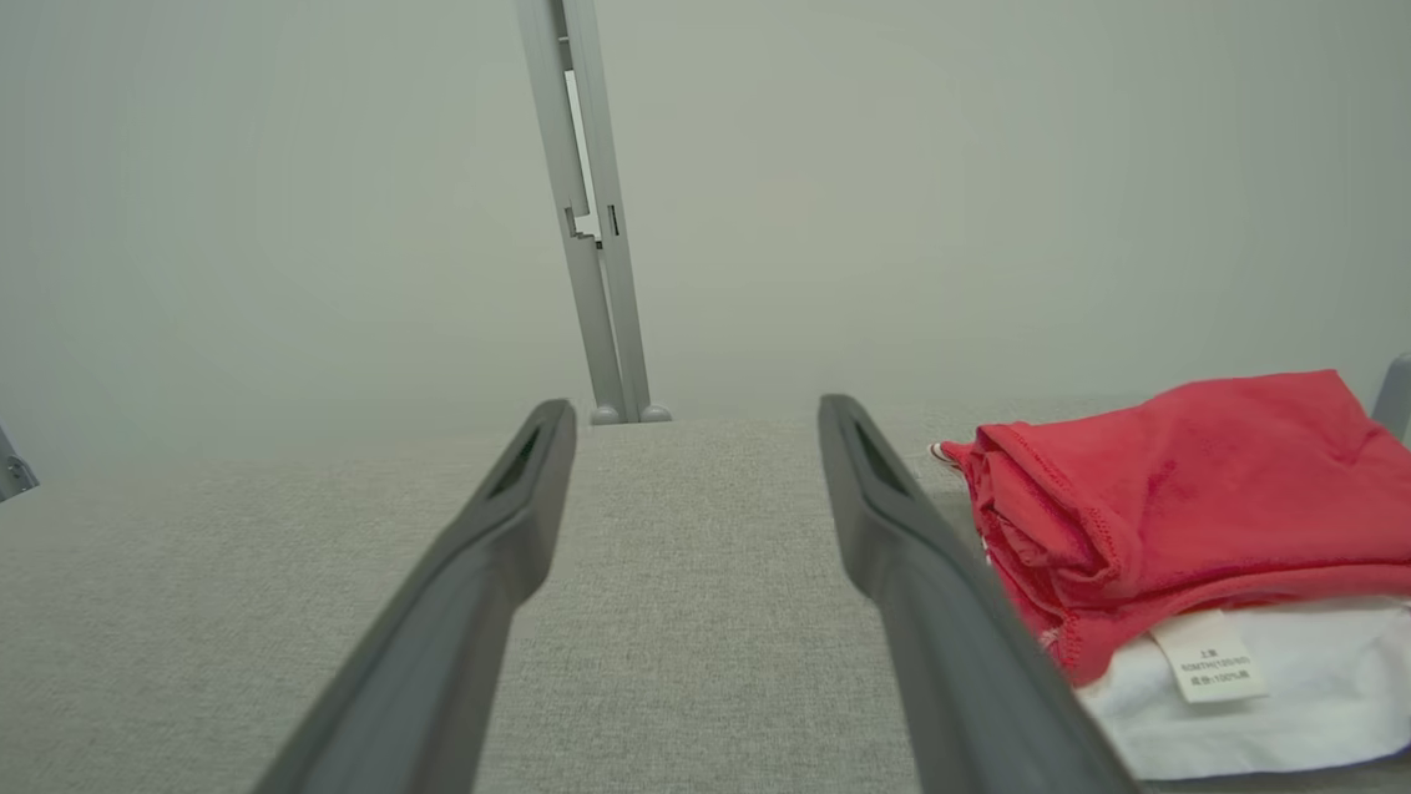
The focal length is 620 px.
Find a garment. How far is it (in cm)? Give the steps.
Position in the image: (1219, 741)
Endpoints: (1264, 608), (1281, 770)
Span in pixels = sqrt((1281 - 1264)**2 + (770 - 608)**2) = 163 px
Real span ~ 5.3 cm
Distance from the camera = focal length * real span / span in pixels = 620 * 5.3 / 163 = 20.2 cm
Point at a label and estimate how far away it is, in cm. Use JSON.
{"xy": [1214, 669], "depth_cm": 19.9}
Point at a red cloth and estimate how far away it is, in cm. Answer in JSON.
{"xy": [1230, 495], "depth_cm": 24.0}
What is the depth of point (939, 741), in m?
0.062
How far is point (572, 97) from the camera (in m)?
0.691
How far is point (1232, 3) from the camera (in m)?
0.574
